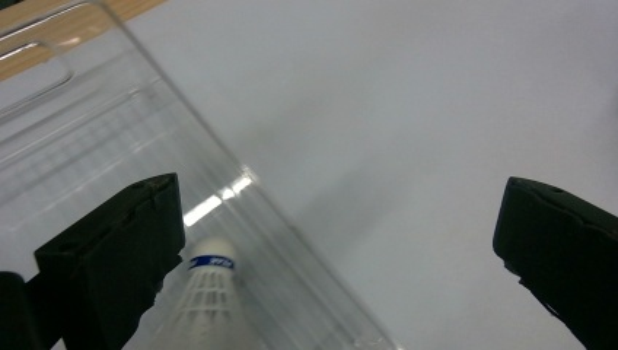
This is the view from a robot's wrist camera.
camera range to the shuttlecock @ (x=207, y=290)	19.3 centimeters
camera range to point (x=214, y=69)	25.3 centimeters
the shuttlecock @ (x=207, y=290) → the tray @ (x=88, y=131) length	14.2 centimeters
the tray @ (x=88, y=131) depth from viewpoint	22.3 centimeters
